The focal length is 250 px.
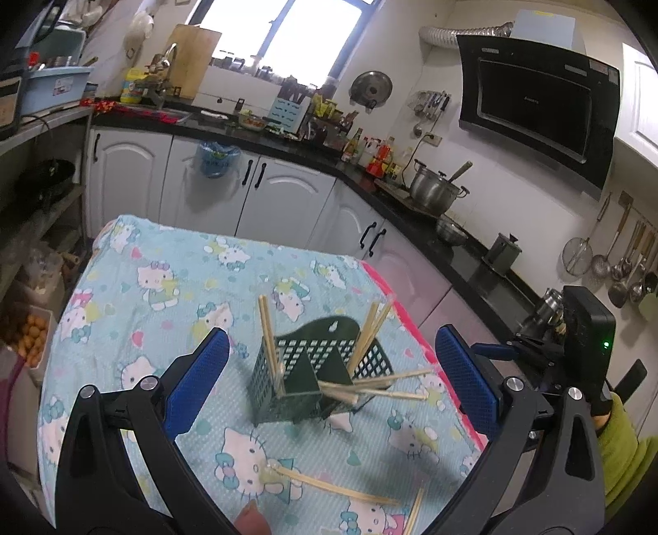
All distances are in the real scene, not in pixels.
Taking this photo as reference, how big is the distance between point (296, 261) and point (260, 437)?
1.536ft

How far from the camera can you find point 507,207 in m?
1.002

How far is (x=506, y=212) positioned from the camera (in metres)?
1.009

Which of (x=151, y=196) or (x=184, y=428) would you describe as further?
(x=151, y=196)

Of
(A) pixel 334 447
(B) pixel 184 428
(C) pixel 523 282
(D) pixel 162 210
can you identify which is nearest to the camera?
(B) pixel 184 428

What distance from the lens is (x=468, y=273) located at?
27.24 inches

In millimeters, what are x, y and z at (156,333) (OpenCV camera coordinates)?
(-273, 112, 322)

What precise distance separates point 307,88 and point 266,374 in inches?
66.89

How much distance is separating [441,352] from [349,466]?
0.308m

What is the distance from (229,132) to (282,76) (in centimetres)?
71.0

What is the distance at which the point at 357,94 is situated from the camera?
148.9cm

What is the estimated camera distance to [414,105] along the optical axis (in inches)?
60.12

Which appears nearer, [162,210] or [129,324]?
[129,324]

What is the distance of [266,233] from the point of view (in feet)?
4.287

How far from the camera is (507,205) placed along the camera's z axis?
3.291ft

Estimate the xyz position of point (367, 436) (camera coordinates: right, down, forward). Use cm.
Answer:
(6.3, 28.0, 33.5)

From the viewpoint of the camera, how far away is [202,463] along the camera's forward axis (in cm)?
20.4
